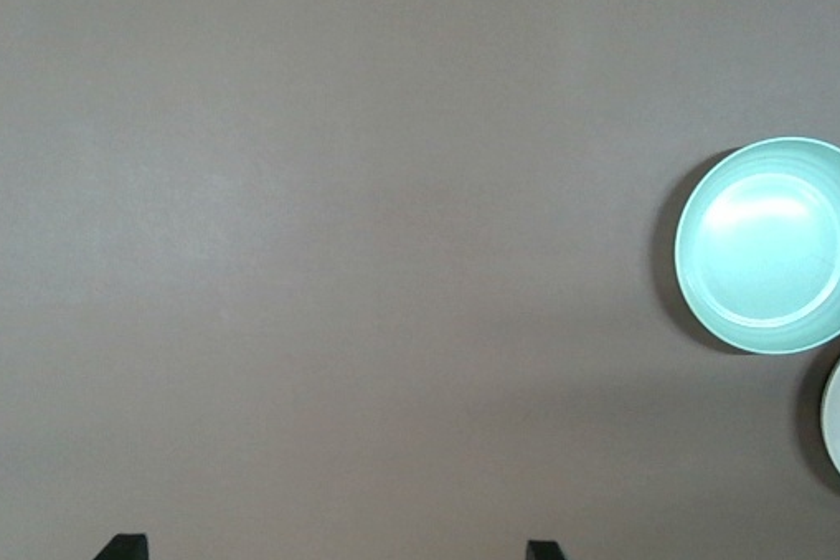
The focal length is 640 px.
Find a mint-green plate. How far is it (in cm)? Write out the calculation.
Pixel: (786, 235)
Edge pixels: (783, 137), (783, 352)
Apparent span = 352 − 137 = 215 px
Real span ≈ 19.8 cm
Distance from the camera = focal length × real span ÷ apparent span = 640 × 19.8 ÷ 215 = 58.9 cm
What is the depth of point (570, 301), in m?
0.62
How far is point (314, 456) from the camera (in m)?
0.64
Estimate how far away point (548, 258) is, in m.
0.61
